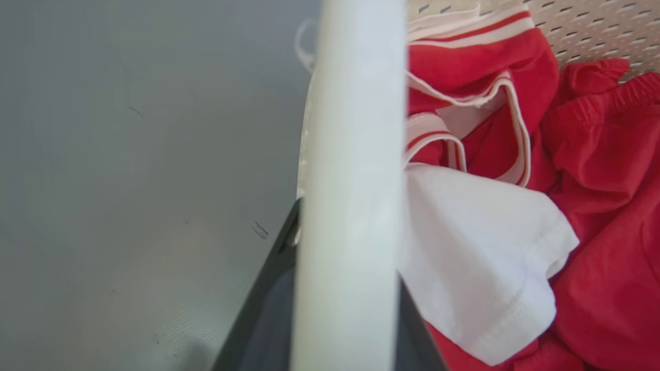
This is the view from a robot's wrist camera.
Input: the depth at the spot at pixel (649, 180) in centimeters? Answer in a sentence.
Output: That's 15.0 centimeters.
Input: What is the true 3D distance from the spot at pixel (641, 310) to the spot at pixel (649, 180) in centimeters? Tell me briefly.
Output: Approximately 6.1 centimeters.
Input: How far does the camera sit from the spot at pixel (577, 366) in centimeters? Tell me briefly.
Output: 14.7 centimeters.
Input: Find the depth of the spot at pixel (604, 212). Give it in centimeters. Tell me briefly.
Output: Close to 15.5 centimeters.
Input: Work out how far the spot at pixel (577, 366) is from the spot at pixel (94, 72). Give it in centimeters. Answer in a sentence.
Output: My estimate is 29.4 centimeters.
